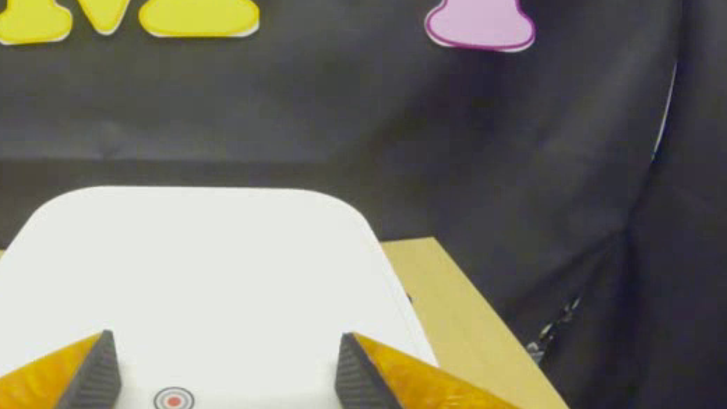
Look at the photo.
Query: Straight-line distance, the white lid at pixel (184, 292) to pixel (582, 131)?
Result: 0.707 m
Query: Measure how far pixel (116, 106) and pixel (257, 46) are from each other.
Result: 0.199 m
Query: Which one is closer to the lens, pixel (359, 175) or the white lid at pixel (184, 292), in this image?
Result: The white lid at pixel (184, 292)
